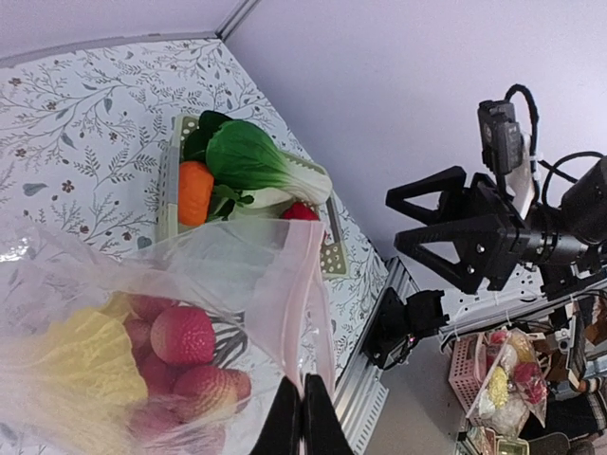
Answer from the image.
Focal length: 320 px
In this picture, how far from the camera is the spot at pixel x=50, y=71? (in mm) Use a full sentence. The spot at pixel x=50, y=71 has a depth from the camera of 348mm.
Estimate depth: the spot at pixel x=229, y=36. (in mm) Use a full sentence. From the viewpoint of this photo, the spot at pixel x=229, y=36 is 729mm away.
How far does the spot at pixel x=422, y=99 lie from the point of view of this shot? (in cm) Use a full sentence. The camera is separated from the spot at pixel x=422, y=99 by 60cm.
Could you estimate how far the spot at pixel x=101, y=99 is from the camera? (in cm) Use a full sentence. Along the camera's viewing axis, the spot at pixel x=101, y=99 is 40cm out.
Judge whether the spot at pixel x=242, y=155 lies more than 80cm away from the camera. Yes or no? no
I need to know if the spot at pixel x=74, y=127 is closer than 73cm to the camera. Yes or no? yes
